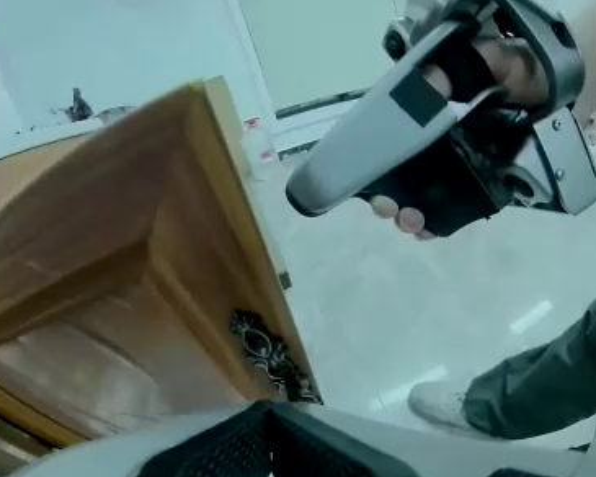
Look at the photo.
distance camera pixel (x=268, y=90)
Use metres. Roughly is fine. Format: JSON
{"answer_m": 2.35}
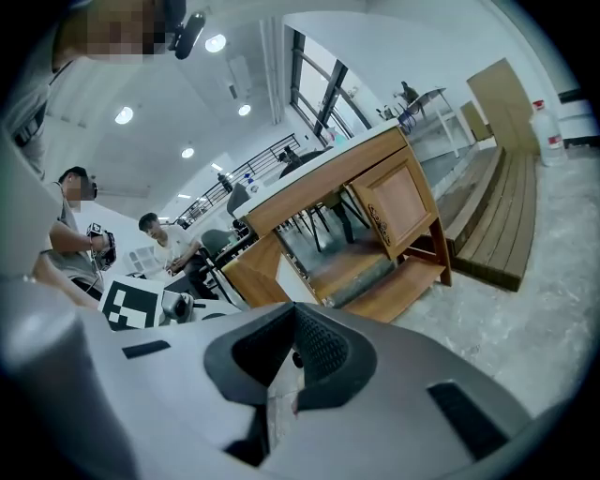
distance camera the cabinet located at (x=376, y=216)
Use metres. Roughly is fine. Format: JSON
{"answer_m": 0.37}
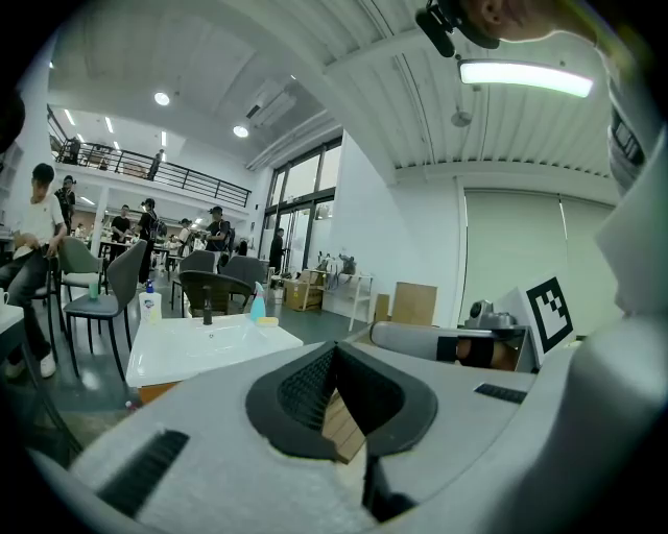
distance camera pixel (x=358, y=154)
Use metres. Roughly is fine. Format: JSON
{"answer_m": 2.92}
